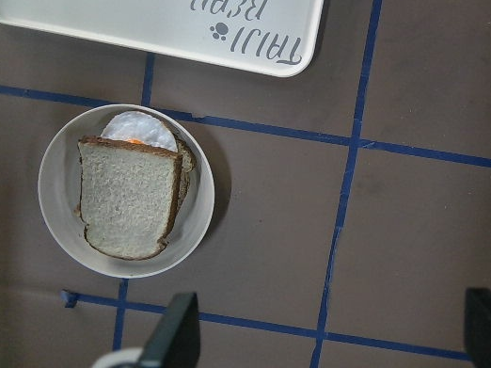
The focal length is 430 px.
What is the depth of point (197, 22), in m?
0.489
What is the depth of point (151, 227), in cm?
48.1
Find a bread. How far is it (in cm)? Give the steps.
Pixel: (130, 180)
Edges: (81, 194), (177, 205)
Apparent size = √((177 − 81)² + (205 − 194)²) = 97 px
Actual size ≈ 10.7 cm
Distance = focal length × actual size / apparent size = 430 × 10.7 / 97 = 47.4 cm
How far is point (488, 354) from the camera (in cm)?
12.8
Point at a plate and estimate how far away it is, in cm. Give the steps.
Pixel: (59, 182)
Edges: (39, 191), (213, 191)
Apparent size = 213 − 39 = 174 px
Actual size ≈ 19.8 cm
Distance = focal length × actual size / apparent size = 430 × 19.8 / 174 = 48.9 cm
